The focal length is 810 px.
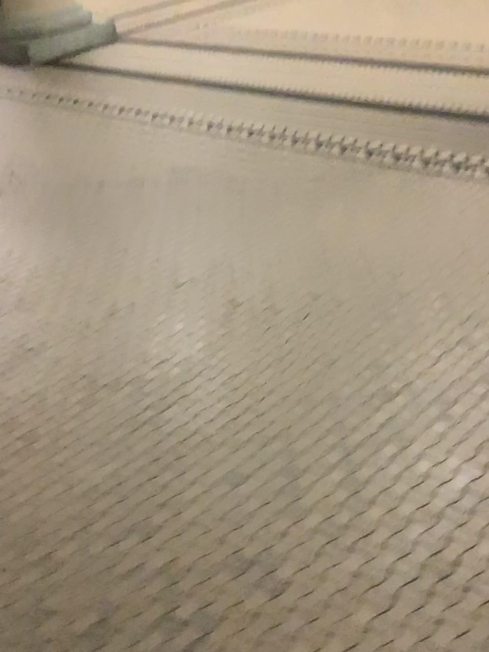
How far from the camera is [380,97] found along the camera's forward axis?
11.7 feet

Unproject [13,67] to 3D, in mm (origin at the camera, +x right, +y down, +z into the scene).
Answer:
(-1399, -1572, 5065)

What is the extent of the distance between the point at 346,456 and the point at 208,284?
0.84 meters

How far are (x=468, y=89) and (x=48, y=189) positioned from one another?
1806mm

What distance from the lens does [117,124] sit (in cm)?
374

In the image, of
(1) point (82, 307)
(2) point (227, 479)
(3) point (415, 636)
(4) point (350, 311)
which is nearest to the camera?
(3) point (415, 636)

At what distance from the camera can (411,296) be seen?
204 centimetres

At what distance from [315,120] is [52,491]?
223 centimetres

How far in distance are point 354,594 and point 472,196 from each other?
1.60m

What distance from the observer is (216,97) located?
153 inches

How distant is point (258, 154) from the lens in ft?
10.3

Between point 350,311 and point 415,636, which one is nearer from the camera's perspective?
point 415,636

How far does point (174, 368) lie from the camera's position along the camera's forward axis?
1902 millimetres

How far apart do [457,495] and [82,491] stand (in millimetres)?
707

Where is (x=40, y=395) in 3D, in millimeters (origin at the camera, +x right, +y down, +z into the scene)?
(-469, 161, 1887)

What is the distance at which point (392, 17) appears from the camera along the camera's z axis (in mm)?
4945

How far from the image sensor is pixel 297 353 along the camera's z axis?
189 cm

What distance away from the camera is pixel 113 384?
1.88 m

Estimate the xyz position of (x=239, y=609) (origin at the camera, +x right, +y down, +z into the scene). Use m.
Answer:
(-0.01, 0.45, 1.28)

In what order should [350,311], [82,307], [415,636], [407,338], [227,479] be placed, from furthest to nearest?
[82,307] → [350,311] → [407,338] → [227,479] → [415,636]

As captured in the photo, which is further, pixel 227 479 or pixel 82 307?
pixel 82 307

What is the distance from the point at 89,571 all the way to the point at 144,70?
3625mm
